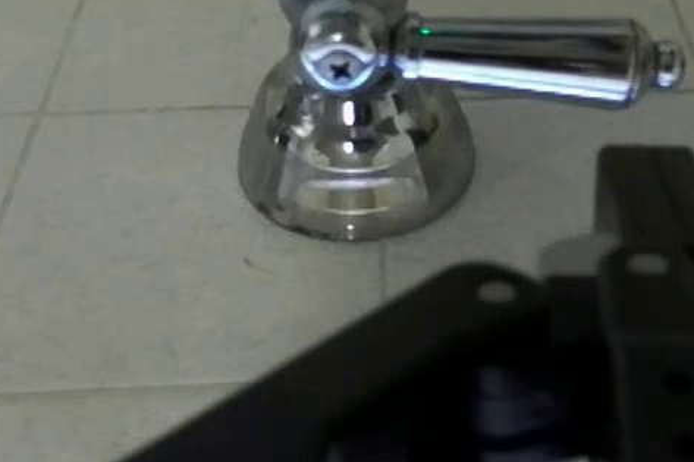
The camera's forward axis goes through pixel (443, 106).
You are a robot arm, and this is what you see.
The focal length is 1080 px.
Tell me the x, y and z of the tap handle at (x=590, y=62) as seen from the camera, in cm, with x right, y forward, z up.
[3.0, 22.1, 0.9]
